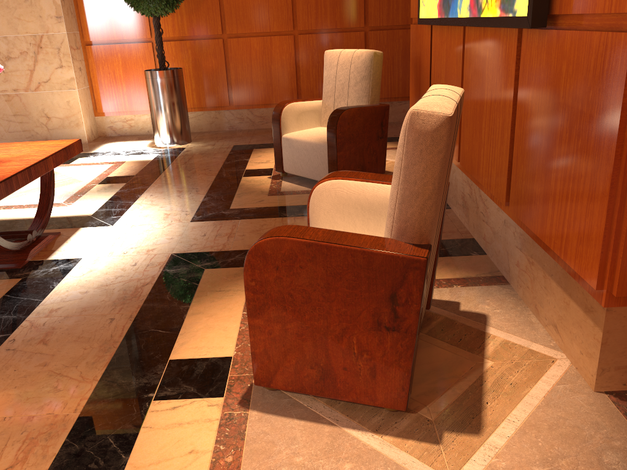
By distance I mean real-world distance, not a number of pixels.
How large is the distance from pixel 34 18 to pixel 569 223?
5.82 m

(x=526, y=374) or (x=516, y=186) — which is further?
(x=516, y=186)

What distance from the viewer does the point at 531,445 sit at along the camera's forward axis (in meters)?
1.58

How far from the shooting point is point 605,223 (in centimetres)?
159

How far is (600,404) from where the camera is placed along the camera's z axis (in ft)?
5.65

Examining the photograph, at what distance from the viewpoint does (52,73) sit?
5.90 meters

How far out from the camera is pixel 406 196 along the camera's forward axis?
1533 millimetres

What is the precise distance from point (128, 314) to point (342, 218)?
1.06 metres

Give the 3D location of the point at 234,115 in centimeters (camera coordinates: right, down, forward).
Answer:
(-94, -116, 644)

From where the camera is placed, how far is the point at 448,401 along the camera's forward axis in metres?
1.77

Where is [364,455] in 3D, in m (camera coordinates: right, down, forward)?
(0.15, 0.70, 1.57)

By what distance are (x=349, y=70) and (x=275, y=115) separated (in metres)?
0.67

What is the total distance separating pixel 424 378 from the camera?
1.89 metres

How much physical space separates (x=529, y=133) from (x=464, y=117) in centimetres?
90

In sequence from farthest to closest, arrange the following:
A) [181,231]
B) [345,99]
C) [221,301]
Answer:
[345,99]
[181,231]
[221,301]

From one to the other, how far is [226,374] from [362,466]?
2.10ft

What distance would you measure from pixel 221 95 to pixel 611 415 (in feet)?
17.8

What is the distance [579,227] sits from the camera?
1.74 m

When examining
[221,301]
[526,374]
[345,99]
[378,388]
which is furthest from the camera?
[345,99]

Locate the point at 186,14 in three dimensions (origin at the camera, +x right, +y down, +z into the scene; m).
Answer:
(-1.41, -2.21, 6.02)

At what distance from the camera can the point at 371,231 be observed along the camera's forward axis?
2.18 metres

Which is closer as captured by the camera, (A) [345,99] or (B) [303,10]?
(A) [345,99]

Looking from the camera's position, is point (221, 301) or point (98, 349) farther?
point (221, 301)
